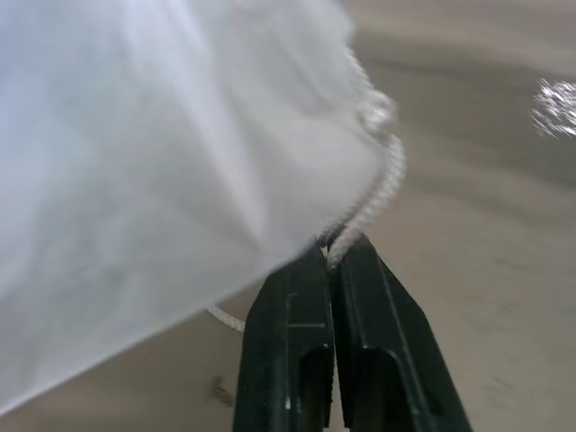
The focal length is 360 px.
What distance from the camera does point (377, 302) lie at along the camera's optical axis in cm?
6.5

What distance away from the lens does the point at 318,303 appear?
6.5 cm

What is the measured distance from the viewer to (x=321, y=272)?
0.070 meters

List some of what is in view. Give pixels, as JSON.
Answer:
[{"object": "cord", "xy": [379, 194]}]

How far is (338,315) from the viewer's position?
7.0 cm

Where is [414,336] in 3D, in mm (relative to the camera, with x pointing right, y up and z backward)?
(22, -21, -61)

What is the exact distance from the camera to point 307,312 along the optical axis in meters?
0.063

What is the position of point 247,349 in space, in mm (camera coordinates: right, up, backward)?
(-7, -23, -61)

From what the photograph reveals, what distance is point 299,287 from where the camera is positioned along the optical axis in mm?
67

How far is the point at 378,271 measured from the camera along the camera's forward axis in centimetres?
7.1

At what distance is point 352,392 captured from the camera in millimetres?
65
